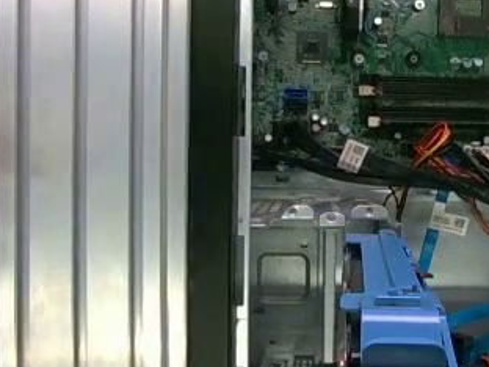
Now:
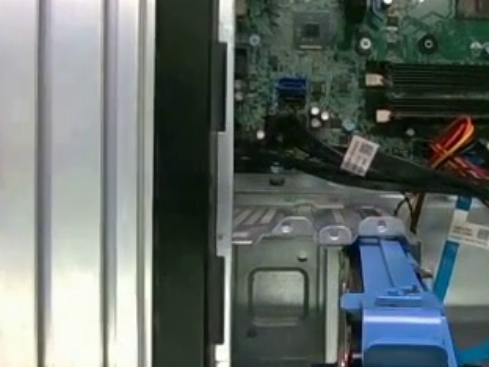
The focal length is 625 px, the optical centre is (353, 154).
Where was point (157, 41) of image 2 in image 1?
[192, 66]
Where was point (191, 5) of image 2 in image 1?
[219, 37]
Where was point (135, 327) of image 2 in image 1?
[159, 304]
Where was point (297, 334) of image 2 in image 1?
[299, 311]
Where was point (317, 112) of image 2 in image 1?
[317, 118]
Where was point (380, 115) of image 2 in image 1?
[371, 120]
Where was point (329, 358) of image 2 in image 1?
[327, 335]
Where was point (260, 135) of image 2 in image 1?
[268, 138]
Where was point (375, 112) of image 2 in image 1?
[367, 118]
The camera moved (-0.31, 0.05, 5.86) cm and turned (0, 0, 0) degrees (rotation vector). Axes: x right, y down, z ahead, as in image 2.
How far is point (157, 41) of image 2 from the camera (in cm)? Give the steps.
Same point in image 1: (192, 66)
Lens distortion: small
Corrected for the turn = (192, 66) rotated by (0, 0, 0) degrees = (192, 66)
Parallax in x = 192 - 157 = 35 px
Pixels from centre = 192 - 353 = -161 px
Depth = (focal length * move right - pixels from centre * move ahead) / parallax = (625 * (-0.31) - (-161) * 5.86) / 35 = (-193.75 - (-943.46)) / 35 = 749.71 / 35 = 21.4 cm
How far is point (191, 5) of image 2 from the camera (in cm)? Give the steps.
Same point in image 1: (219, 37)
Lens distortion: small
Corrected for the turn = (219, 37) rotated by (0, 0, 0) degrees = (219, 37)
Parallax in y = 37 - 5 = 32 px
Pixels from centre = 37 - 154 = -117 px
Depth = (focal length * move down - pixels from centre * move ahead) / parallax = (625 * 0.05 - (-117) * 5.86) / 32 = (31.25 - (-685.62)) / 32 = 716.87 / 32 = 22.4 cm
